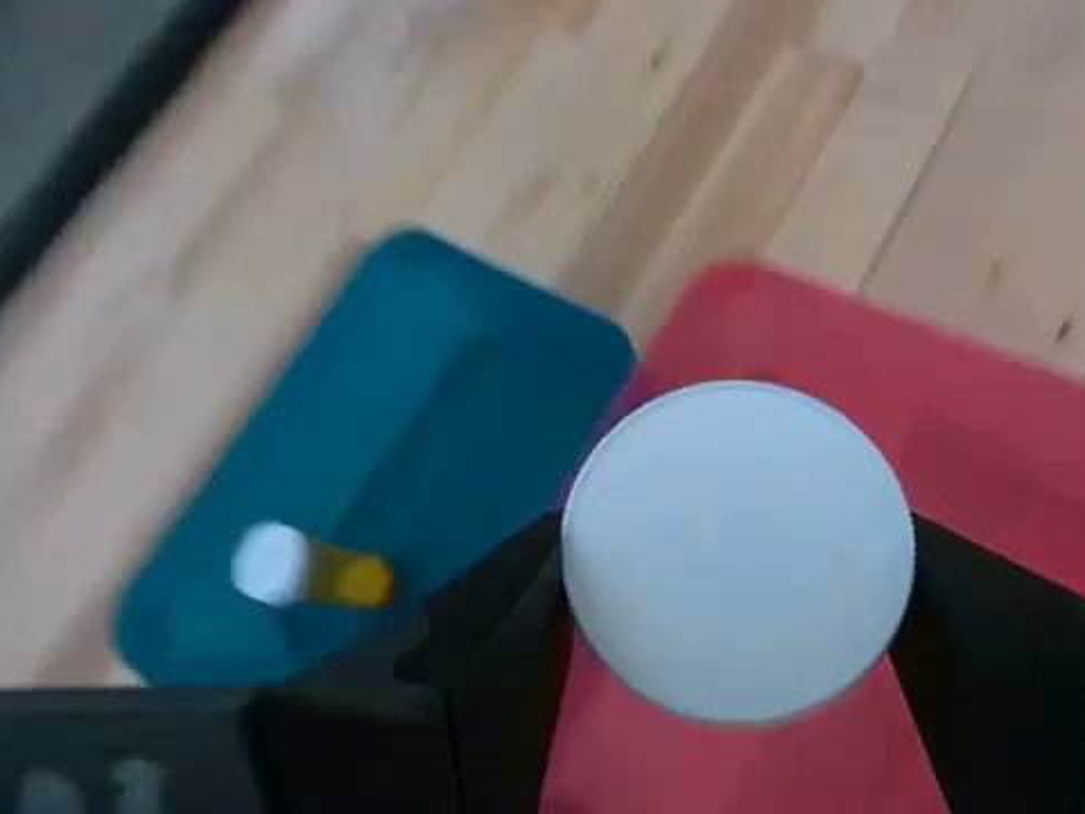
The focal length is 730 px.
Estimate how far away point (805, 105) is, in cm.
34.1
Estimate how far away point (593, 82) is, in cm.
37.7
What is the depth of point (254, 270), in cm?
39.3
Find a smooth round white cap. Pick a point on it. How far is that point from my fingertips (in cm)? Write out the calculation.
Where the fingertips would meet: pixel (721, 542), depth ≈ 11.0 cm
Smooth round white cap: pixel (740, 521), depth ≈ 9.4 cm
Forward = object depth - fingertip depth = 9.4 - 11.0 = -1.6 cm
Right of the fingertips ≈ 0.1 cm
Down from the fingertips ≈ -0.5 cm
Straight-line distance = √(forward² + right² + down²) = √((-1.6)² + 0.1² + (-0.5)²) = 1.7 cm
